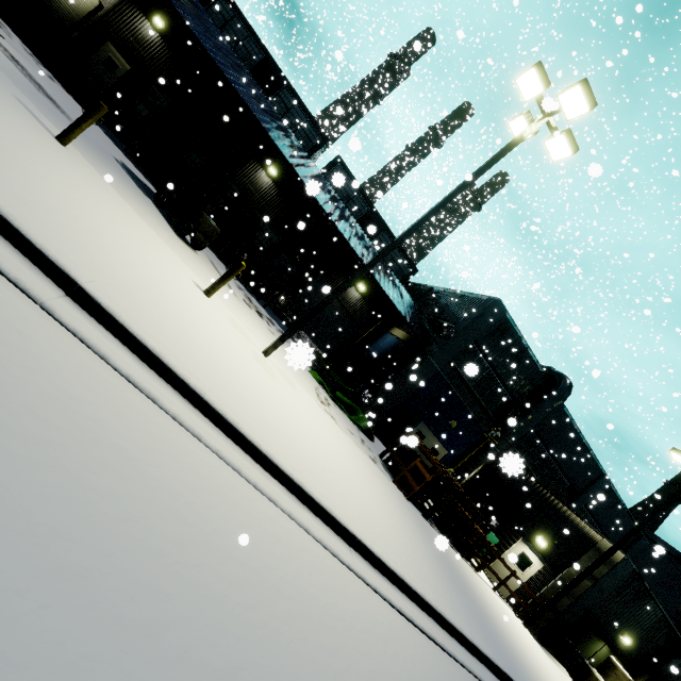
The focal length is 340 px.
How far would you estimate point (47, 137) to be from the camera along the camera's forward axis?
643 cm

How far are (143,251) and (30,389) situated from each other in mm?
4581

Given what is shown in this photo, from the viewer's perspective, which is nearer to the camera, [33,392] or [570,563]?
[33,392]

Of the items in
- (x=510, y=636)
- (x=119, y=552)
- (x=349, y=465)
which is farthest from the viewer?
(x=510, y=636)

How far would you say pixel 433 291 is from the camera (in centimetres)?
2598

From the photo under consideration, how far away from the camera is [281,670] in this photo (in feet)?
8.52

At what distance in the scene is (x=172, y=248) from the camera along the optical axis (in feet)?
31.4

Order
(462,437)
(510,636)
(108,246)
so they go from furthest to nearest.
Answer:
1. (462,437)
2. (510,636)
3. (108,246)

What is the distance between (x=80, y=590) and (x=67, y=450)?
0.95 m

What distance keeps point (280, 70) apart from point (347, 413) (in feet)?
76.6

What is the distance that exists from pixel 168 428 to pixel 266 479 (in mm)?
1493

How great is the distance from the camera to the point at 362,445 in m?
12.9

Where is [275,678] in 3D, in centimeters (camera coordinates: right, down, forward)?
(-48, 248, 250)

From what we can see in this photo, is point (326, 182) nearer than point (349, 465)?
No

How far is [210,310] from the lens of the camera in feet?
24.6

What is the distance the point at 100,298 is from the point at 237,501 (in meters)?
2.67

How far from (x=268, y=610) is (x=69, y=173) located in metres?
7.38

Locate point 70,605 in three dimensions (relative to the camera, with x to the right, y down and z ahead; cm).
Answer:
(-141, 139, 178)

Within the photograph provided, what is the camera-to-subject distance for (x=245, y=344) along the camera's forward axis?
798cm

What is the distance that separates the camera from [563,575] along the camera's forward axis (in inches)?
571

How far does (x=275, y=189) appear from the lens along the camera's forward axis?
21969 millimetres

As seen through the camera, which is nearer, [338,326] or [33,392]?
[33,392]

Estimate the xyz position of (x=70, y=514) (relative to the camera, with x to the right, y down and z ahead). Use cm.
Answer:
(-168, 108, 212)
